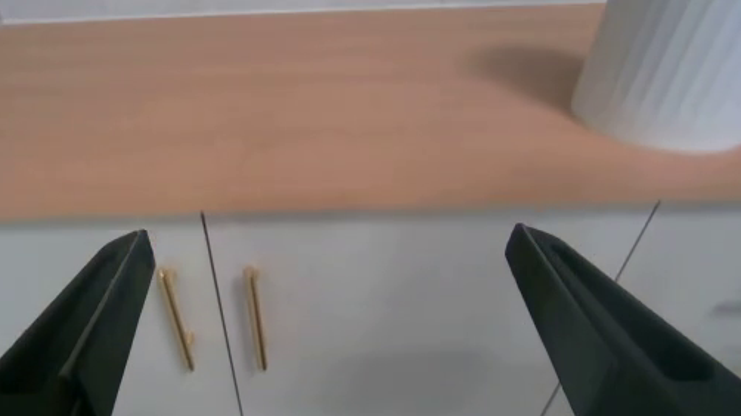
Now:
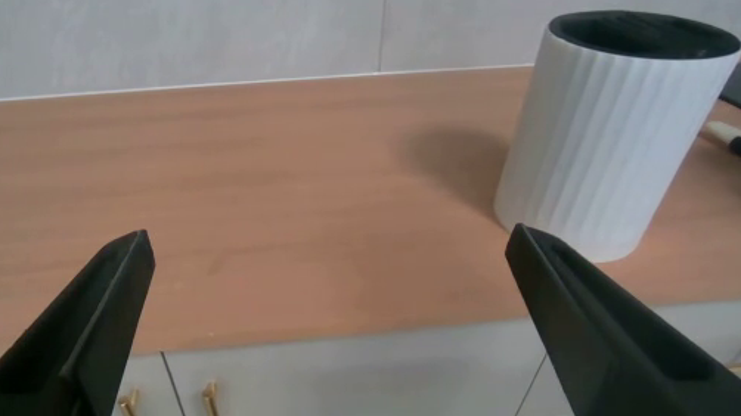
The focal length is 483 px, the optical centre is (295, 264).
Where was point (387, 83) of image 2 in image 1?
[450, 13]
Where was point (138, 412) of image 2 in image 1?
[174, 290]
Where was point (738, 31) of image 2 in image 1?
out of view
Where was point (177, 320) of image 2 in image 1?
[221, 182]
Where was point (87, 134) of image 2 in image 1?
[140, 46]
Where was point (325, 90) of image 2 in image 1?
[384, 18]
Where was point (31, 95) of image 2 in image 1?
[88, 17]
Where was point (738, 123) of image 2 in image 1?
out of view
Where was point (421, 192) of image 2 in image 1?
[487, 94]
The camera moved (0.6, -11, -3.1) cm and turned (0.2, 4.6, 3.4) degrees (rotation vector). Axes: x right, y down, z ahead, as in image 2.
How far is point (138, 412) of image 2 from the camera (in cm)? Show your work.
Same point in image 1: (174, 290)
Lens distortion: small
Without the rotation = (174, 290) rotated by (-0.2, -4.6, -3.4) degrees = (134, 301)
Disparity in y = 301 - 412 = -111 px
Pixels from centre = 301 - 264 = 37 px
Depth = (focal length × move down - pixels from centre × move ahead) / disparity = (483 × (-11) - 37 × (-3.1)) / (-111) = (-5313 - (-114.7)) / (-111) = -5198.3 / (-111) = 46.8 cm
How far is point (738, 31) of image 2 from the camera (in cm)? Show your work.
Same point in image 1: out of view, so can't triangulate
Depth by eye ≈ 90.6 cm
